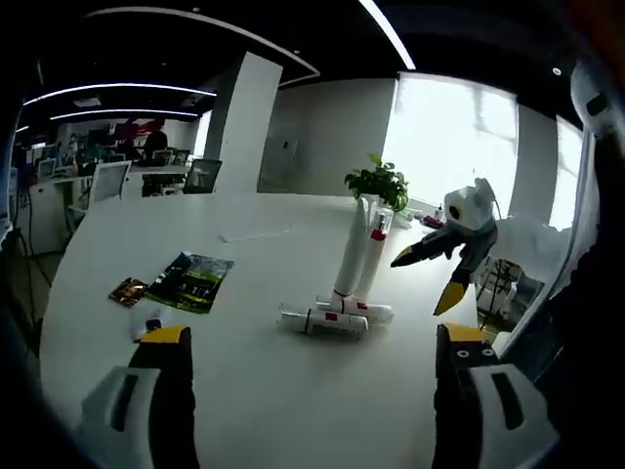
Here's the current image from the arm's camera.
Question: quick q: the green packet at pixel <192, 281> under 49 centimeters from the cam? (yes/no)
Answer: Yes.

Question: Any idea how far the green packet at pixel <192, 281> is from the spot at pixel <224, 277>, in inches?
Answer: It's about 2.3 inches.

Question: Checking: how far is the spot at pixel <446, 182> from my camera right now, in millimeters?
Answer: About 2075 millimeters from the camera.

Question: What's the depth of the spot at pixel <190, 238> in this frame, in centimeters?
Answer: 43.7 centimeters.

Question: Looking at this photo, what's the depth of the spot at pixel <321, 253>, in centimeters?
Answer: Looks like 52.0 centimeters.

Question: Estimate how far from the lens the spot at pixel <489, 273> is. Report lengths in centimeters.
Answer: I'd estimate 155.2 centimeters.

